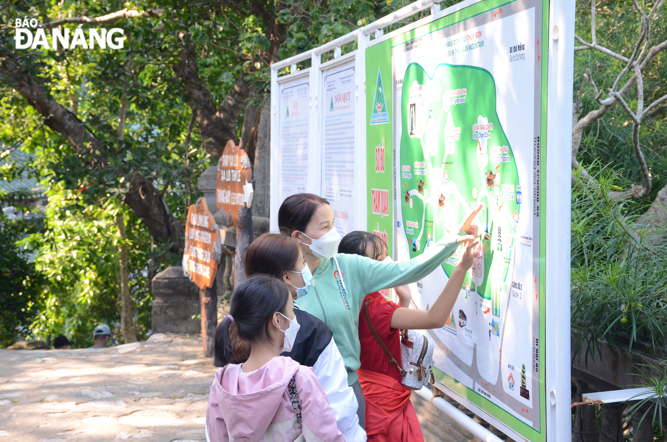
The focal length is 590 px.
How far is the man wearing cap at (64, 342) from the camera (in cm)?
1023.4
